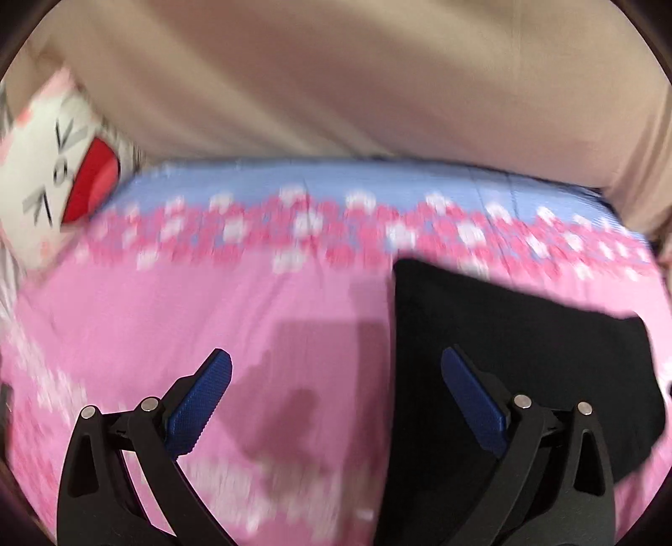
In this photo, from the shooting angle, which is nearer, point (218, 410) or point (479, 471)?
point (479, 471)

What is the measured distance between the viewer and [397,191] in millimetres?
328

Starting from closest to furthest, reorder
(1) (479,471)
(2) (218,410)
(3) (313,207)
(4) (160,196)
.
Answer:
(1) (479,471) → (2) (218,410) → (3) (313,207) → (4) (160,196)

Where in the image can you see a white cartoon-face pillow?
(55, 177)

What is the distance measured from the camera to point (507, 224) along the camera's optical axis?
0.28 meters

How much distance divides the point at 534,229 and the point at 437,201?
0.15 metres

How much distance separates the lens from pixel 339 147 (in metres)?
0.34

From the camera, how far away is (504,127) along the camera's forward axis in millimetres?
223

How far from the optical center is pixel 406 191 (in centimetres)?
32.7

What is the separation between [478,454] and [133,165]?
2.195ft

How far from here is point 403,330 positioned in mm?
198

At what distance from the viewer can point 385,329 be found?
0.21 meters

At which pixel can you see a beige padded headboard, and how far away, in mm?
(336, 76), 213 mm

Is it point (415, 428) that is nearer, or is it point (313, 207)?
point (415, 428)

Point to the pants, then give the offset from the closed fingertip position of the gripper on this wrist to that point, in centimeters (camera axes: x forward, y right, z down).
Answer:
[517,370], offset (3.0, 14.9, 4.4)

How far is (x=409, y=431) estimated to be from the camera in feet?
0.48

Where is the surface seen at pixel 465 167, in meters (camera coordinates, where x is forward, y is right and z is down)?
(0.344, 0.205, -0.166)

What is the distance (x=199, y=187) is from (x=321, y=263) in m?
0.27

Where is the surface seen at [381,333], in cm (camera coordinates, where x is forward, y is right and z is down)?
(20.6, 3.8, 4.9)

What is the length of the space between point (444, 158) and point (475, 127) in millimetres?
83
